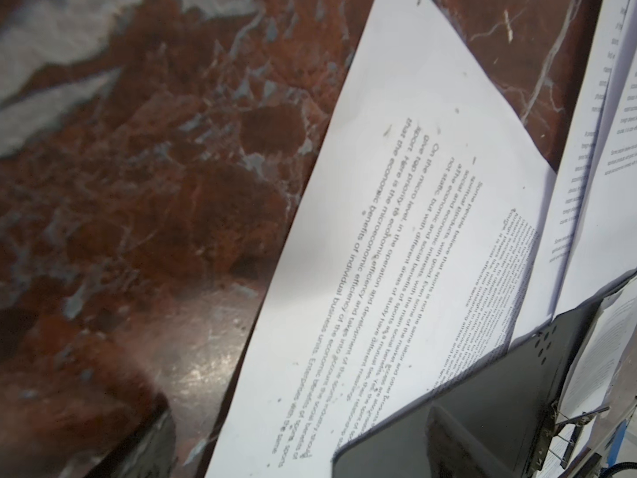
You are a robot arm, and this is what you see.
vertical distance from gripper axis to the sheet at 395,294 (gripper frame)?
Move 1.4 cm up.
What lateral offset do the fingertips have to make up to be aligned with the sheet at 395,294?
Just about 4.4 cm to the right.
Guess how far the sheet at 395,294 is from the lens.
Its depth is about 13.1 cm.
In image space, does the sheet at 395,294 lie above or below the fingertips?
The sheet at 395,294 appears above the fingertips in the photo.
